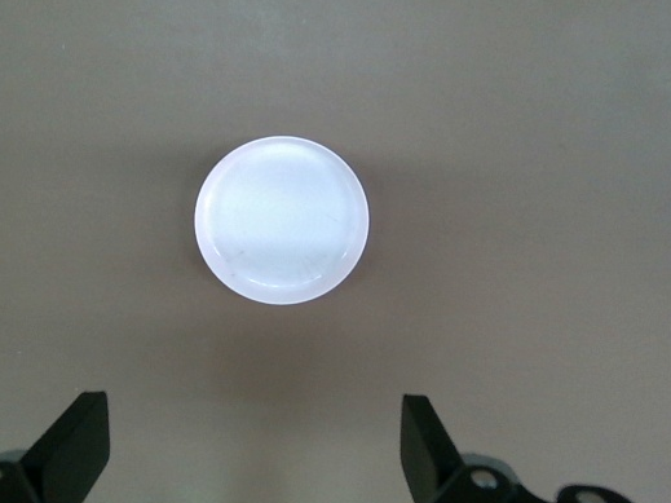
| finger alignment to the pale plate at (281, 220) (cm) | right 0.2, up 1.9 |
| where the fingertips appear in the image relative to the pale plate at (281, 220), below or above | below |
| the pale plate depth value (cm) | 54.6 |
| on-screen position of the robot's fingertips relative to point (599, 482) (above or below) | above |
